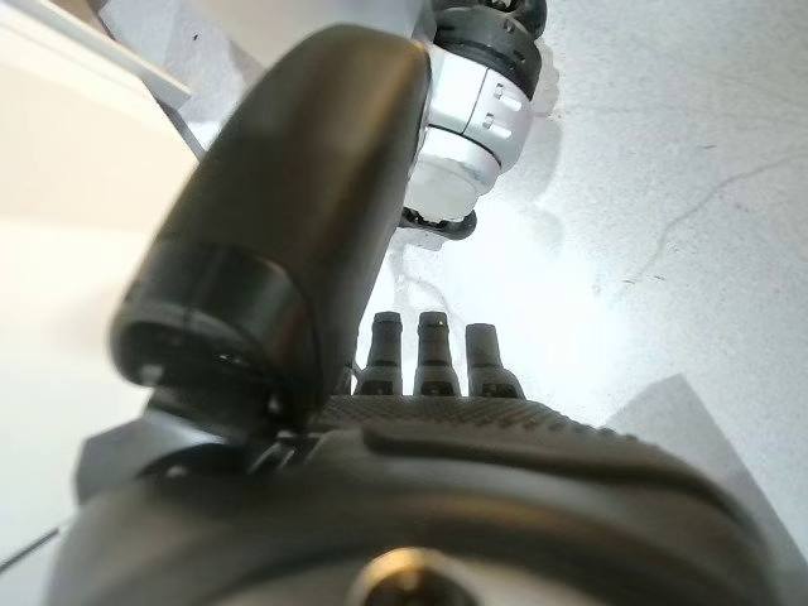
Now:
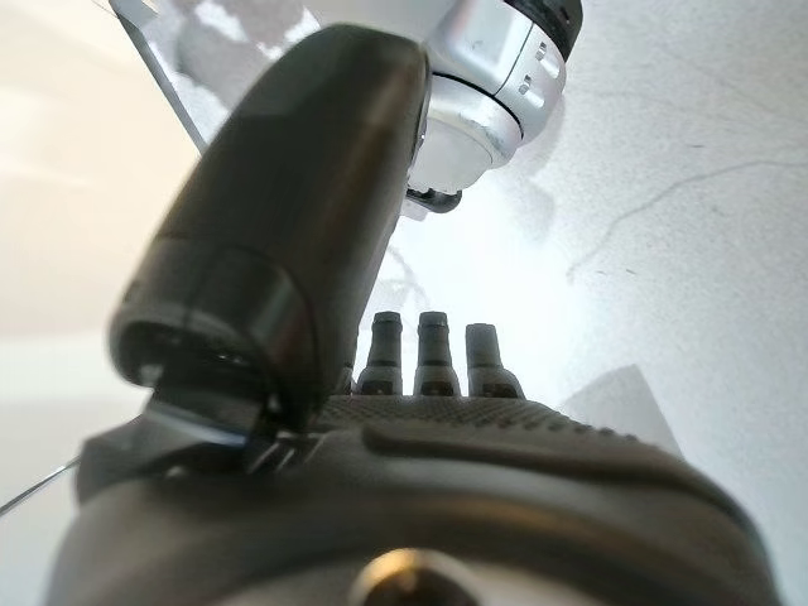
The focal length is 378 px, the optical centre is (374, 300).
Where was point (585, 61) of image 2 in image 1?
[581, 82]
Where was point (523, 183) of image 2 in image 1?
[535, 203]
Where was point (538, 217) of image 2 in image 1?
[554, 233]
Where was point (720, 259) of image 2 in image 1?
[753, 256]
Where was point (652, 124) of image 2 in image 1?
[657, 131]
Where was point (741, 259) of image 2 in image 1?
[777, 254]
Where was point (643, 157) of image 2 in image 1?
[653, 164]
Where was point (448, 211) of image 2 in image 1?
[465, 237]
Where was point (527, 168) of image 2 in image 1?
[537, 188]
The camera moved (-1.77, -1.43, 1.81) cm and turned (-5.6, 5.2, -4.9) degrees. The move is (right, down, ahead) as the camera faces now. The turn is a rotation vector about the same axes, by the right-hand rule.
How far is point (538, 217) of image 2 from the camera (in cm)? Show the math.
Match in image 1: (554, 233)
Lens distortion: small
Corrected for the turn = (554, 233) rotated by (5.6, -5.2, 4.9) degrees = (523, 212)
Disparity in x = 523 - 538 = -15 px
Pixels from centre = 523 - 374 = 149 px
Depth = (focal length × move right - pixels from centre × move ahead) / disparity = (378 × (-1.77) - 149 × 1.81) / (-15) = (-669.06 - 269.69) / (-15) = -938.75 / (-15) = 62.6 cm
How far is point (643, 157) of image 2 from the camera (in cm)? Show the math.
Match in image 1: (653, 164)
Lens distortion: small
Corrected for the turn = (653, 164) rotated by (5.6, -5.2, 4.9) degrees = (624, 153)
Disparity in x = 624 - 643 = -19 px
Pixels from centre = 624 - 374 = 250 px
Depth = (focal length × move right - pixels from centre × move ahead) / disparity = (378 × (-1.77) - 250 × 1.81) / (-19) = (-669.06 - 452.5) / (-19) = -1121.56 / (-19) = 59.0 cm
